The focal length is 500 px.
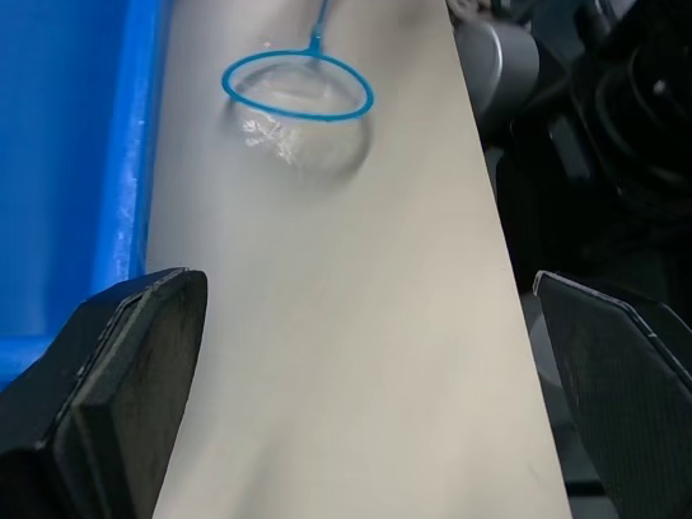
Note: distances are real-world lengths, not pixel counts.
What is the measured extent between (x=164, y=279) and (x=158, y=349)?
0.015m

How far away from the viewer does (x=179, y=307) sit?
0.082 meters

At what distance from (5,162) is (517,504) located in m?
0.231

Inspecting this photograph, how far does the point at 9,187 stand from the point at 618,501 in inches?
8.19

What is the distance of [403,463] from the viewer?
0.597ft

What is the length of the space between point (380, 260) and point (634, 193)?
230 mm

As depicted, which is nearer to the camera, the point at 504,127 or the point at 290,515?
the point at 290,515

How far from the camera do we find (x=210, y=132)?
22.4cm

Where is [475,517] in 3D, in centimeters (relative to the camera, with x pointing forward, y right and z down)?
(17.9, 4.7, 9.4)

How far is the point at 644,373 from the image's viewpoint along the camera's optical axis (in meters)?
0.067

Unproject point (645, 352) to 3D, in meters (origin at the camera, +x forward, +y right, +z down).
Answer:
(0.067, 0.041, 0.013)

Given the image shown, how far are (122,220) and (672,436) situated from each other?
129mm

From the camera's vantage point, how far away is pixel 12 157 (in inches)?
7.40

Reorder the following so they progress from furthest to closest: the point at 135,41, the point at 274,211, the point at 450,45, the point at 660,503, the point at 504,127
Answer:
the point at 504,127 → the point at 450,45 → the point at 274,211 → the point at 135,41 → the point at 660,503

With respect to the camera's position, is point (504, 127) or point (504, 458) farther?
point (504, 127)

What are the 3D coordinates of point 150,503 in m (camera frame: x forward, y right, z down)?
(0.071, -0.028, 0.035)

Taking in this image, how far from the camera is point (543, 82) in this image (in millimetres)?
406

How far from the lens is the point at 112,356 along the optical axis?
0.063m

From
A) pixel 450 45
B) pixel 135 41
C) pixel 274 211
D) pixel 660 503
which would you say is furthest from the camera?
pixel 450 45

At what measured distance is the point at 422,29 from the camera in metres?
0.285

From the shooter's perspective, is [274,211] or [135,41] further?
[274,211]

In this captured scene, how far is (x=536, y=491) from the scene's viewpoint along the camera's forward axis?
7.39 inches

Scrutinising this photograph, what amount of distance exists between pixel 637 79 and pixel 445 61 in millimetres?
138
